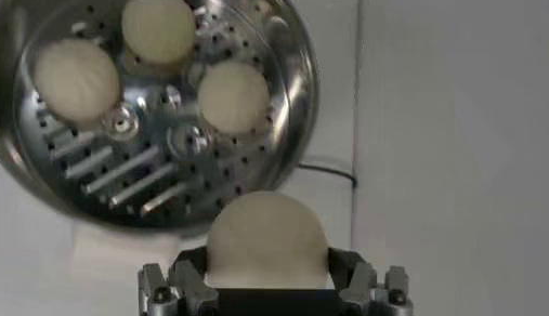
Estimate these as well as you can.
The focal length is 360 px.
the point at [5, 83] z distance from camera (cm)	31.0
sensor-to-point at [283, 245] distance (cm)	21.9
the point at [35, 159] distance from lens (cm)	31.7
the point at [10, 118] distance from lens (cm)	31.2
Euclidean distance the point at [5, 83] to the point at [130, 33] (cm)	12.4
nearest to cam (the point at [528, 277]|the point at [130, 33])	point at [528, 277]
the point at [112, 154] depth (cm)	34.5
